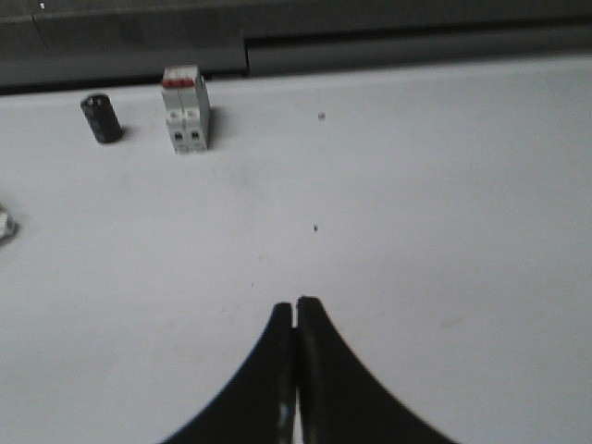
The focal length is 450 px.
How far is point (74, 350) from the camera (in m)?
0.342
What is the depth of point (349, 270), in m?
0.382
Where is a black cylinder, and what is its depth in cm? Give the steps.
Location: (97, 108)
Edge pixels: (90, 124), (114, 112)
Span in the image = sqrt((114 - 90)^2 + (124 - 112)^2) = 27 px
Actual span ≈ 2.7 cm
Distance = focal length * actual span / span in the image = 450 * 2.7 / 27 = 45.0 cm
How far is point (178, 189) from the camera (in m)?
0.454
